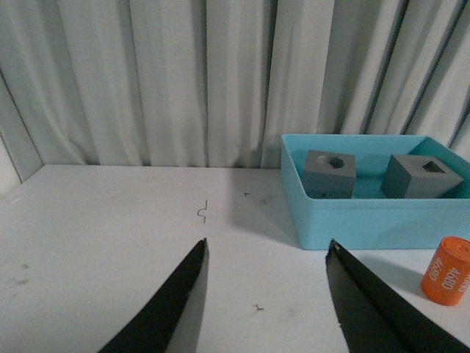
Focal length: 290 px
> Hey, is the orange cylinder within 7.2 inches of your fingertips right now? (Y/N)
N.
